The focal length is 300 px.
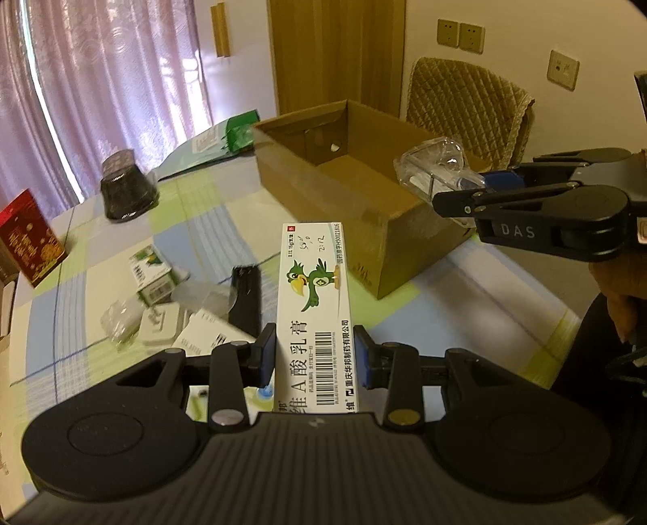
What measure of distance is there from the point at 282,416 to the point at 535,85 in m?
0.900

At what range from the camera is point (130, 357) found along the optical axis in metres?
0.314

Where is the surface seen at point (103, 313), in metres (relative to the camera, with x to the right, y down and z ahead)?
(-0.316, 0.083, 0.359)

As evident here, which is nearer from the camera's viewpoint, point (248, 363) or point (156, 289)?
point (248, 363)

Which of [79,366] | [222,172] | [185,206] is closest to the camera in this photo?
[79,366]

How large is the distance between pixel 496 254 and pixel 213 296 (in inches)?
16.28

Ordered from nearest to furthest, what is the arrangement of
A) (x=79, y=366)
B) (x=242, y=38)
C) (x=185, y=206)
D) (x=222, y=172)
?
1. (x=79, y=366)
2. (x=185, y=206)
3. (x=222, y=172)
4. (x=242, y=38)

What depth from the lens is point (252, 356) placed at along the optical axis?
4.16 inches

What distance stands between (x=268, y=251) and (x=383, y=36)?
82.7 cm

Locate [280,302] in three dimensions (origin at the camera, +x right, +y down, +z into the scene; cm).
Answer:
(-1.9, 2.3, 15.1)

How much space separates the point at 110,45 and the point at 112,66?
0.360 feet

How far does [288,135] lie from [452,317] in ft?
1.342

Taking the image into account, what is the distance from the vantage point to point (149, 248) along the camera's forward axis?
15.90 inches

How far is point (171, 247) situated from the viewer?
451 millimetres

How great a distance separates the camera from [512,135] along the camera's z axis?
617 mm

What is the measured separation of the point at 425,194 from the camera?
0.223 m

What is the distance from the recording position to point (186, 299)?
34.9 centimetres

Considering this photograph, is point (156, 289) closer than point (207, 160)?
Yes

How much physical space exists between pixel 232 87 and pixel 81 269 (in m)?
0.890

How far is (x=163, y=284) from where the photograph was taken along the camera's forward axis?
1.132 ft

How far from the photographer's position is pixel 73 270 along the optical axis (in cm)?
41.9

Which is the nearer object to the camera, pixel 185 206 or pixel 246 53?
pixel 185 206

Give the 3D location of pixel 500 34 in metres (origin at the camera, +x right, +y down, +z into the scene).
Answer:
(0.501, -0.609, 0.534)
